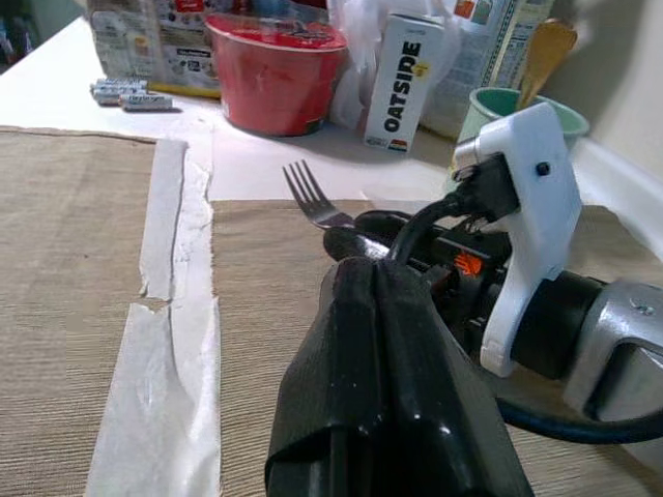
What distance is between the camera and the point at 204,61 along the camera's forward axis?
42.9 cm

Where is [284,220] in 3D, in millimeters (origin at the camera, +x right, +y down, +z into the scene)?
(-35, -19, 295)

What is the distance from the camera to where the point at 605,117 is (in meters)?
0.408

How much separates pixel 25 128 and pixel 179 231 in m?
0.183

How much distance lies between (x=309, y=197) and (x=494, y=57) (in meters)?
0.231

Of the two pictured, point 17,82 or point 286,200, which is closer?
point 286,200

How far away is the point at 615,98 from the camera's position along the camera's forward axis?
0.397 meters

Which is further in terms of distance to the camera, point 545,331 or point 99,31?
point 99,31

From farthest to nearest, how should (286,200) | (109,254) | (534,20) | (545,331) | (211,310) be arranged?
(534,20), (286,200), (109,254), (211,310), (545,331)

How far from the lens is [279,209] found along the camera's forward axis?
0.305 meters

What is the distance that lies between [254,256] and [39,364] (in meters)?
0.120

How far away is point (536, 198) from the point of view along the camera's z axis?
0.154 metres

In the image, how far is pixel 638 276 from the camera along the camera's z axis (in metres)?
0.305

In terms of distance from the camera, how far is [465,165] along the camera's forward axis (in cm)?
15.7

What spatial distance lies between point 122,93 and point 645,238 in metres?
0.490

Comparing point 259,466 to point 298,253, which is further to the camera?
point 298,253

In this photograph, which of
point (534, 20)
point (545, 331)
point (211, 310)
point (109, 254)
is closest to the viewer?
point (545, 331)

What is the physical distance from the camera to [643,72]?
371mm

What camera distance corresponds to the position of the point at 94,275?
0.747ft

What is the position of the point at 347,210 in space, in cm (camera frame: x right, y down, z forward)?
(1.0, -2.7, 31.7)

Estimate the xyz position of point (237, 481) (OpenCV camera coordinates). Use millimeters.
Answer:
(-36, 89, 156)

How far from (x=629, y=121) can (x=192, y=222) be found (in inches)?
15.64

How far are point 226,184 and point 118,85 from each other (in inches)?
7.73
